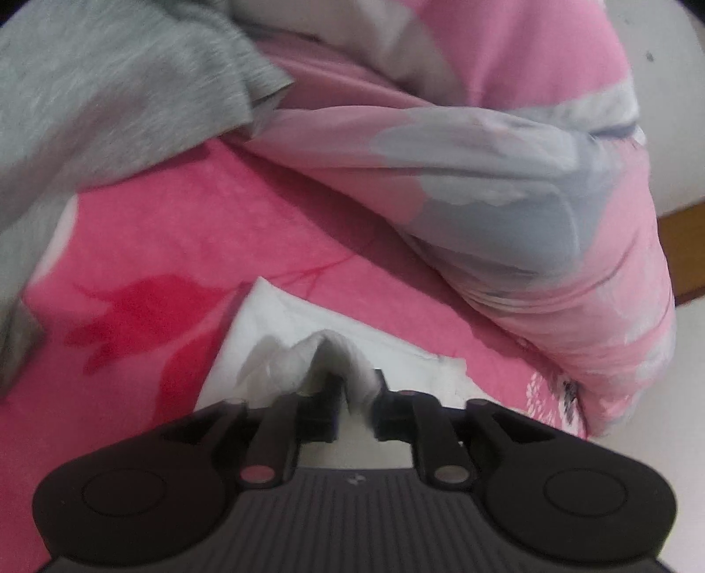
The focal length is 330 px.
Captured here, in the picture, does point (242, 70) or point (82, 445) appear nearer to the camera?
point (82, 445)

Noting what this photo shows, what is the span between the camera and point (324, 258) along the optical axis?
22.7 centimetres

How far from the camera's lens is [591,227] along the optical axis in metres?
0.197

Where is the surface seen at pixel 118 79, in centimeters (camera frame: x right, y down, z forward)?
(-9.4, -9.3, 8.1)

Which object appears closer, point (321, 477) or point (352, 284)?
point (321, 477)

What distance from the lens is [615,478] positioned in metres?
0.049

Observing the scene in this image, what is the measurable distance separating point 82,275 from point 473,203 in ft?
0.689

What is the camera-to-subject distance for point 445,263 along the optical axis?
0.259 metres

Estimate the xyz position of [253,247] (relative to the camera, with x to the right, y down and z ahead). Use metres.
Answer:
(-0.061, -0.039, 0.190)

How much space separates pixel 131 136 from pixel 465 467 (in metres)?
0.168

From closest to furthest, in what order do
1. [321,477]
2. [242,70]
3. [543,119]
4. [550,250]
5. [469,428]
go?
[321,477]
[469,428]
[242,70]
[543,119]
[550,250]

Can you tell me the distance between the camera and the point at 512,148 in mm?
145

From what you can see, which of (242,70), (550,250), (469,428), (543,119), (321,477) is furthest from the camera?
(550,250)

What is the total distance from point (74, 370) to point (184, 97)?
13.0cm

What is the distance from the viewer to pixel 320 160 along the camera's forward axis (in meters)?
0.164

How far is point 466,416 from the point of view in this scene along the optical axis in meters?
0.091

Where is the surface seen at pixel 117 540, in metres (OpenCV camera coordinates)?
(-0.041, 0.039, 0.036)

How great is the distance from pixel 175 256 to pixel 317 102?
0.367 ft

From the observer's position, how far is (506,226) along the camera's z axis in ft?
0.614

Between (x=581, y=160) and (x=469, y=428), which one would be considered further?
(x=581, y=160)

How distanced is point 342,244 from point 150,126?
0.160 metres

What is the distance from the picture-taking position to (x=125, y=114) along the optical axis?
9.4cm

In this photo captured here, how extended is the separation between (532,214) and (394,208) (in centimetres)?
8.8
